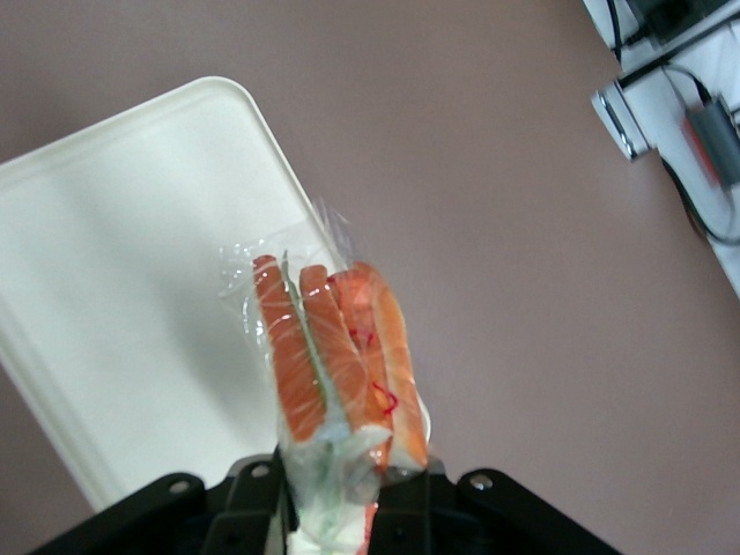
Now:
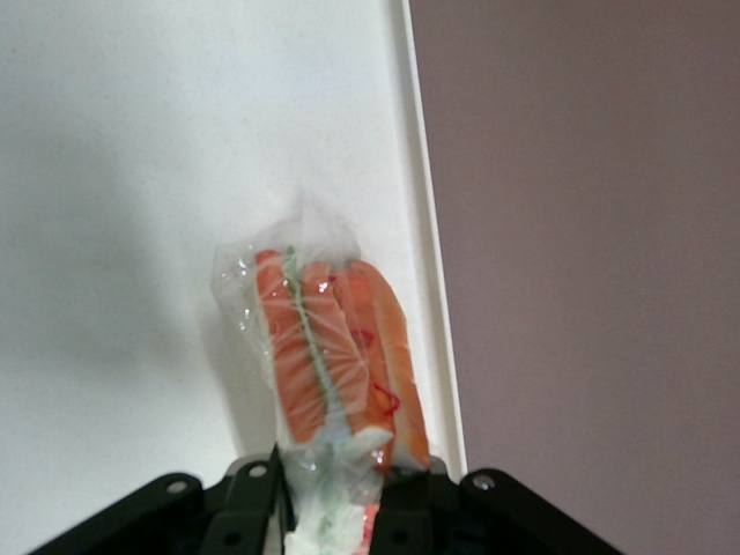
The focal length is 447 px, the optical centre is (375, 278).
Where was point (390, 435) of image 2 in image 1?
moved
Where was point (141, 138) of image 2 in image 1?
[154, 220]
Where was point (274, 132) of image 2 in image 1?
[213, 193]
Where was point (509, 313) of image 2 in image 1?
[385, 240]
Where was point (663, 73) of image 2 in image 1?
[441, 58]
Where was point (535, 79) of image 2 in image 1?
[351, 102]
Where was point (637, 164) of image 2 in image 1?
[444, 120]
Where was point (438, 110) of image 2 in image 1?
[297, 145]
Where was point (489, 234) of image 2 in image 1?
[354, 200]
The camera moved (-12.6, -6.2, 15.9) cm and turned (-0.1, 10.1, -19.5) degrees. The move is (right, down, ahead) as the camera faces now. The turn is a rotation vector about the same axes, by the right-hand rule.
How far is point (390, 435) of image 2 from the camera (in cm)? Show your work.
Same point in image 1: it moved, so can't triangulate
Depth ≈ 12.1 cm
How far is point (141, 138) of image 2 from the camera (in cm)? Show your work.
Same point in image 1: (154, 220)
Lens distortion: small
With the camera's turn undone = (154, 220) rotated by (0.1, -10.1, 19.5) degrees = (84, 121)
Shift in x = 84 - 141 = -57 px
Pixels from centre = 84 - 375 = -291 px
Depth = (focal length · move right - pixels from centre · move ahead) / shift = (447 · (-12.6) - (-291) · 15.9) / (-57) = (-5632.2 - (-4626.9)) / (-57) = -1005.3 / (-57) = 17.6 cm
